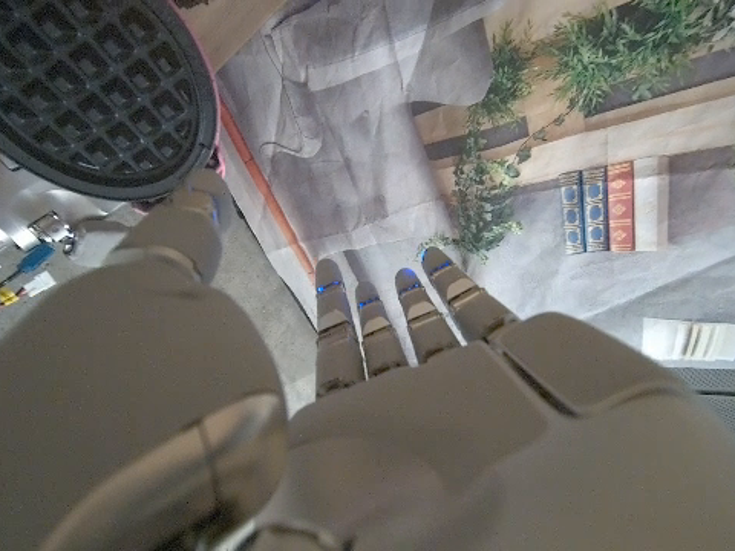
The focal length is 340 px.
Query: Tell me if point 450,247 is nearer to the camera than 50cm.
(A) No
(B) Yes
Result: A
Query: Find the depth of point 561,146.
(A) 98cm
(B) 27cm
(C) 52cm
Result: C
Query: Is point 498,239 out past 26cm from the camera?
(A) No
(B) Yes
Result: B
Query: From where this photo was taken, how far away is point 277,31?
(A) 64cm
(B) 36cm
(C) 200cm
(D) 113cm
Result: A
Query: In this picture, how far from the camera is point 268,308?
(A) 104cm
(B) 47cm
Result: A
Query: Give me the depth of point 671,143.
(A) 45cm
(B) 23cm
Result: A
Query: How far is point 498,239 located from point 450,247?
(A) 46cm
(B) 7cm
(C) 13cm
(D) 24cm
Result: C
